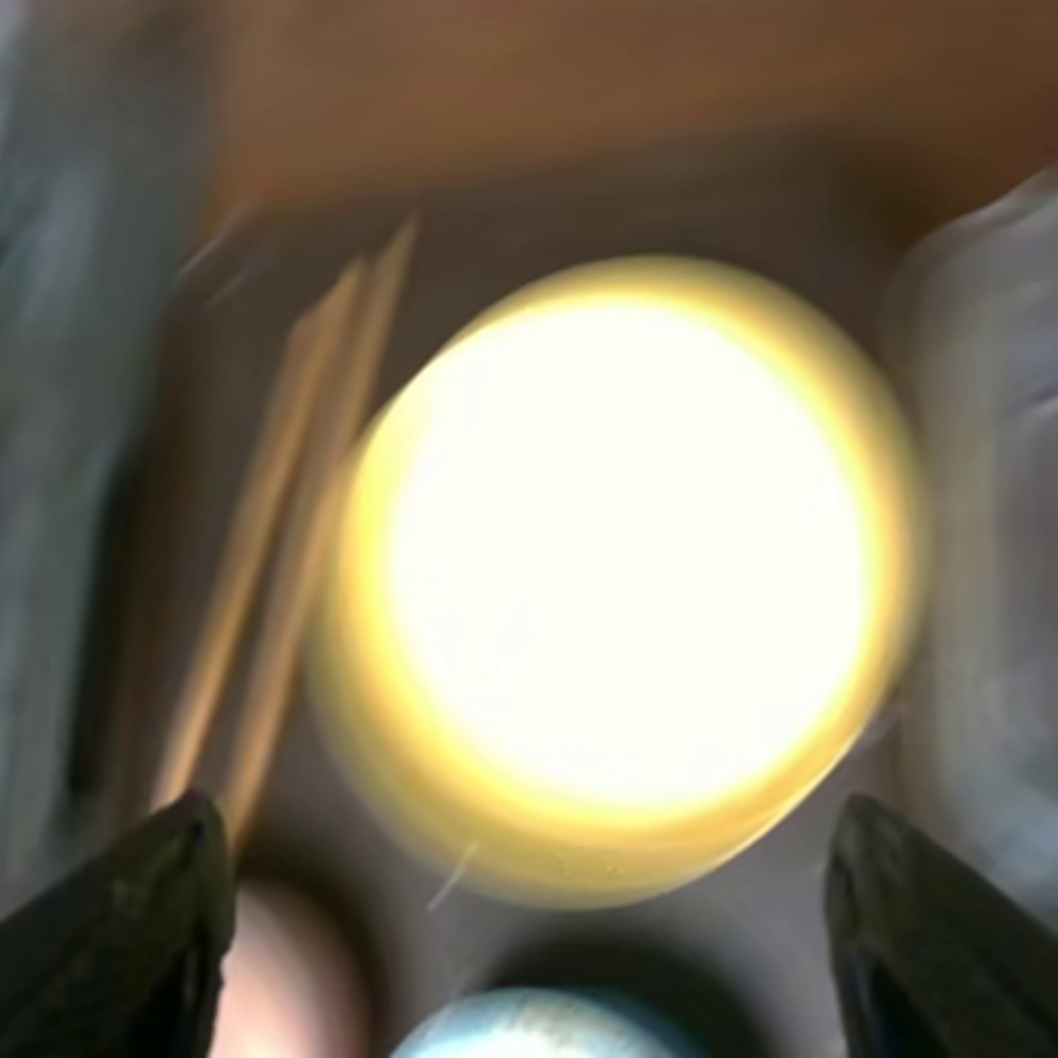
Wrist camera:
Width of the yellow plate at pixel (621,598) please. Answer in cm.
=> Probably around 22.3 centimetres.
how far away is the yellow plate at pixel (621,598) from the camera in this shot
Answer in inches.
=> Approximately 12.3 inches.
